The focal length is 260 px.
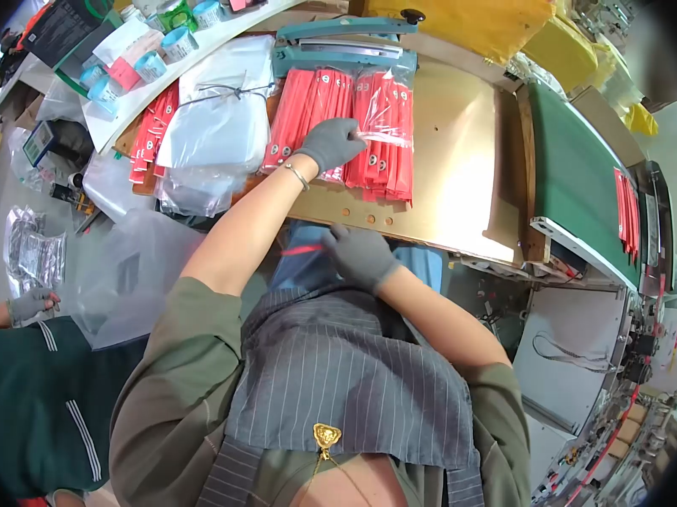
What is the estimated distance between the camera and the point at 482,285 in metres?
1.024

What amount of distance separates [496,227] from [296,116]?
1.511ft

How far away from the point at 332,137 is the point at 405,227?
0.723 ft

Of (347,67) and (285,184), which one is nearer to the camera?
(285,184)

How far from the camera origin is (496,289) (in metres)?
1.044

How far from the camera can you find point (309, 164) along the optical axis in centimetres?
33.1

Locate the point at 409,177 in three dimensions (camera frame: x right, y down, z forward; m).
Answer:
(0.125, -0.134, 0.430)

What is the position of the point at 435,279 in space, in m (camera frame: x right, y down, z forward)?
(0.198, 0.053, 0.502)

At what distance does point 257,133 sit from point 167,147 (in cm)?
17.7

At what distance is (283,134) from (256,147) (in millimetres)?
57

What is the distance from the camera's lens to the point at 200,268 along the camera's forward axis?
24.8cm

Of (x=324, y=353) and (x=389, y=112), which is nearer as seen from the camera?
(x=324, y=353)

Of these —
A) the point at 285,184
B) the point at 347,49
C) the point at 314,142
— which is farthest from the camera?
the point at 347,49

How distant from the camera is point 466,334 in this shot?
0.304m

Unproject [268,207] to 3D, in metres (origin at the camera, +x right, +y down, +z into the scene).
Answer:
(-0.080, -0.053, 0.287)

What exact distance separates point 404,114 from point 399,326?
374mm

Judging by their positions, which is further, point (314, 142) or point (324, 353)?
point (314, 142)

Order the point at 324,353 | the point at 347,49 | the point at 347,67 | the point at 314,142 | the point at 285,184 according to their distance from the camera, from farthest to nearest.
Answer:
1. the point at 347,67
2. the point at 347,49
3. the point at 314,142
4. the point at 285,184
5. the point at 324,353

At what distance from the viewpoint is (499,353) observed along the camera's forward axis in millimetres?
294

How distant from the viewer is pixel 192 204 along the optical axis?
440 mm

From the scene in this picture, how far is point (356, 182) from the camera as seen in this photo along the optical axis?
434 millimetres

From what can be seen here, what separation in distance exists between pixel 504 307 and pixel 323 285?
1035mm

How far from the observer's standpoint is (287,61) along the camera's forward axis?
0.423 m
